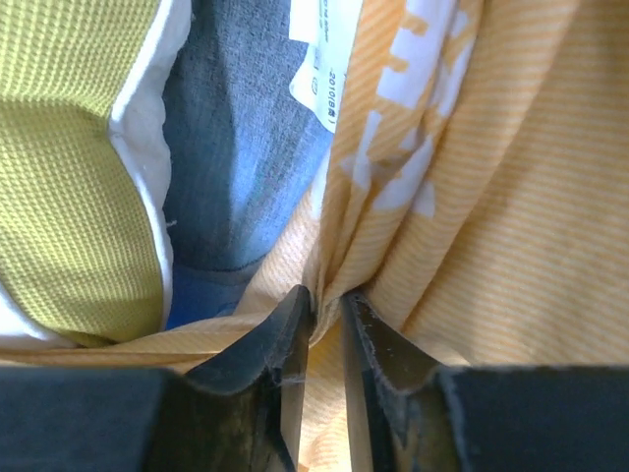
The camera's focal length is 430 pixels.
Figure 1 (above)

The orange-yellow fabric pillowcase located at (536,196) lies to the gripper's right.
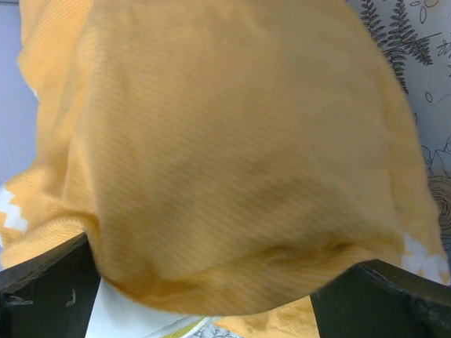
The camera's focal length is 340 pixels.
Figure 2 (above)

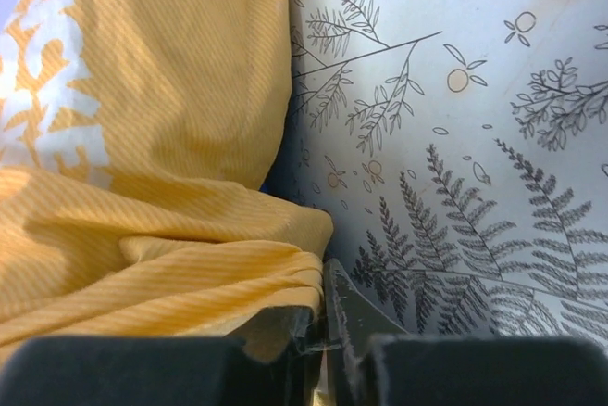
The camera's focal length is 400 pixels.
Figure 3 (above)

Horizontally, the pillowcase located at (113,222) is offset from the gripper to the left.
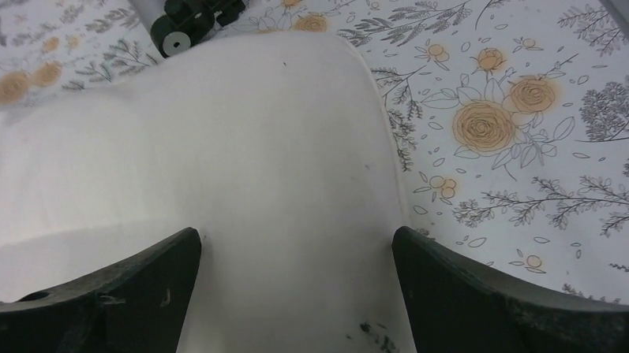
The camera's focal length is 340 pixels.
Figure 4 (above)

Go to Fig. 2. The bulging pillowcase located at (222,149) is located 45 millimetres from the end effector's fingertips.
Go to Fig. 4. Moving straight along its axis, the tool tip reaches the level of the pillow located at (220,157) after 37 millimetres.
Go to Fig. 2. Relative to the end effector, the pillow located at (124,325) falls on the left.
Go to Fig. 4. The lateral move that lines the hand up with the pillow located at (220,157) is 36 millimetres left.
